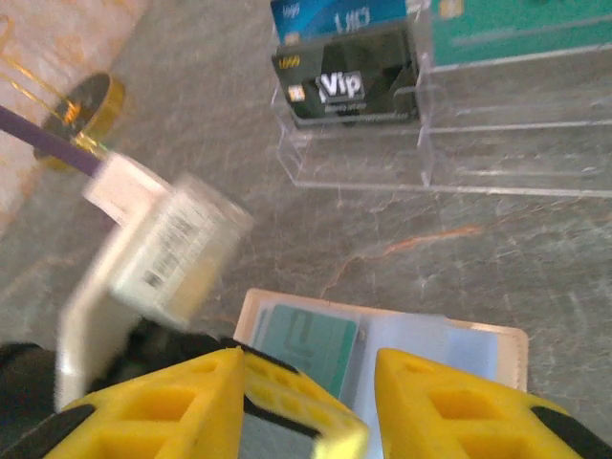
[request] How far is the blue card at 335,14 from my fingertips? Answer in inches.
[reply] approx. 7.9 in
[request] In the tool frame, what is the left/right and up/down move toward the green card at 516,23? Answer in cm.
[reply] right 9.8 cm, up 8.2 cm
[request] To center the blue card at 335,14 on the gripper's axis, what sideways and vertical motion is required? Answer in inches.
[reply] right 0.6 in, up 3.5 in
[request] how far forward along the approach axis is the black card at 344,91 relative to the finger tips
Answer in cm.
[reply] approx. 17.3 cm
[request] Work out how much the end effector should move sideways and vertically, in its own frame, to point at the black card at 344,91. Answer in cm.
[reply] right 2.1 cm, up 4.7 cm
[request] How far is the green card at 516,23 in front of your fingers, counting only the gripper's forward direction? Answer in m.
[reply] approx. 0.132 m
